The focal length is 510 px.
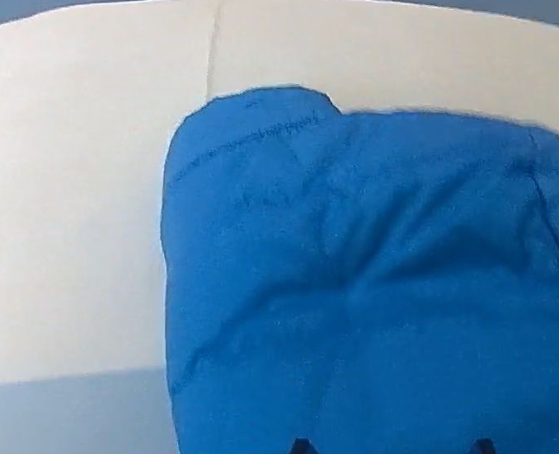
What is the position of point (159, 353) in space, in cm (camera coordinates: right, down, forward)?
(-5.4, 5.3, 21.4)

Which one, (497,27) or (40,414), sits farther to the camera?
(497,27)

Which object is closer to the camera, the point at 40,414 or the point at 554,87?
the point at 40,414

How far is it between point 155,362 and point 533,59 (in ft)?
1.332

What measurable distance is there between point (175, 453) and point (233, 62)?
265mm

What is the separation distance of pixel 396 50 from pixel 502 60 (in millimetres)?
99

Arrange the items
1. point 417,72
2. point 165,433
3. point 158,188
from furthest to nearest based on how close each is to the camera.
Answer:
point 417,72 > point 158,188 > point 165,433

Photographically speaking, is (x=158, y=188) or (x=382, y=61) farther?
(x=382, y=61)

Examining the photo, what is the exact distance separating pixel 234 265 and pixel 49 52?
0.299 m

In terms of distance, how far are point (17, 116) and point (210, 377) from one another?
0.260m

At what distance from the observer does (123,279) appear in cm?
23.8

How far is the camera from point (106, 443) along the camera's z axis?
18.8 cm

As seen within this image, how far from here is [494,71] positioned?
38.2 centimetres

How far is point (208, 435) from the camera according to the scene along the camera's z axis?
14.6 cm

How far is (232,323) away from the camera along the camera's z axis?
0.548ft

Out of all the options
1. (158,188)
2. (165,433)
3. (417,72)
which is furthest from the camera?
(417,72)

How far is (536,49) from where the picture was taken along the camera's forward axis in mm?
424

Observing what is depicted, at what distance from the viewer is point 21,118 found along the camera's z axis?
31.2 centimetres

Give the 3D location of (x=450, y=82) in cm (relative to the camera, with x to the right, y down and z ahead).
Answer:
(12.3, -11.4, 35.9)

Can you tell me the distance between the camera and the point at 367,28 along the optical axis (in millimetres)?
398

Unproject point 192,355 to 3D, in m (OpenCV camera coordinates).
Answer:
(-0.030, 0.041, 0.164)

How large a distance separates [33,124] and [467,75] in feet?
1.042

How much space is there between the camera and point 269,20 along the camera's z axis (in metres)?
0.394
